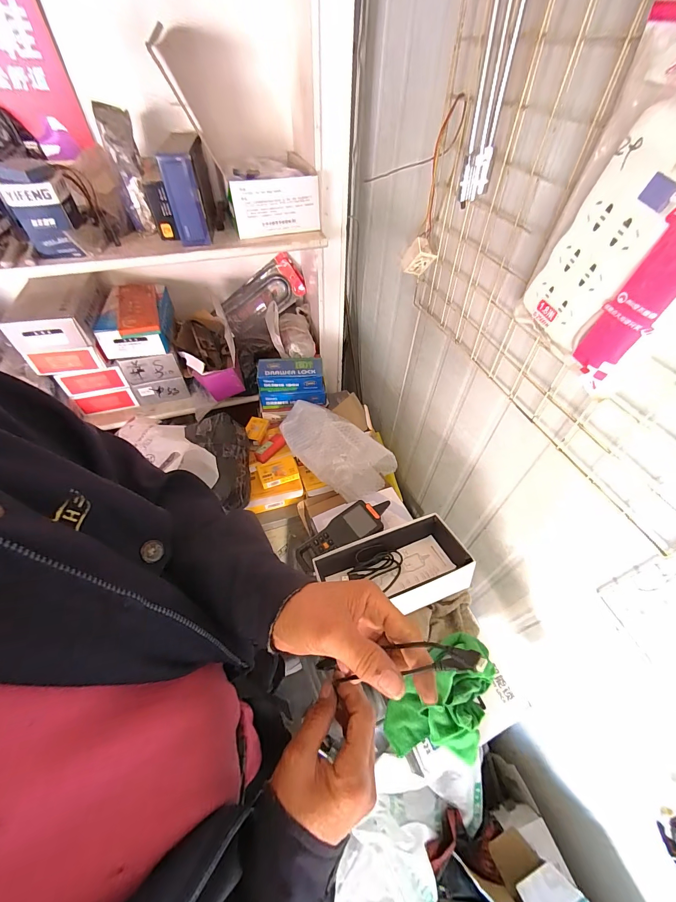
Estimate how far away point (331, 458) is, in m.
0.77
